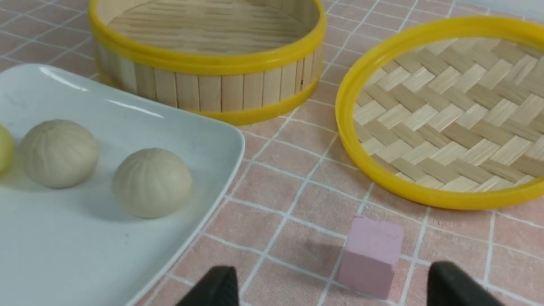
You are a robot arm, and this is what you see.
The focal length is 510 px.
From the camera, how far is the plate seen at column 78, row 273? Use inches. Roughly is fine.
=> That's 13 in.
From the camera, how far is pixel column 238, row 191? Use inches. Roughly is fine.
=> That's 16 in.
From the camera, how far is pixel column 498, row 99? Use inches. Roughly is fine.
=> That's 18 in.
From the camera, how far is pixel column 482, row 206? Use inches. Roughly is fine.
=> That's 15 in.
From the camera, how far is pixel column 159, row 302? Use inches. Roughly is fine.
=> That's 13 in.
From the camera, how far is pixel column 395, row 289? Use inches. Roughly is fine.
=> That's 13 in.
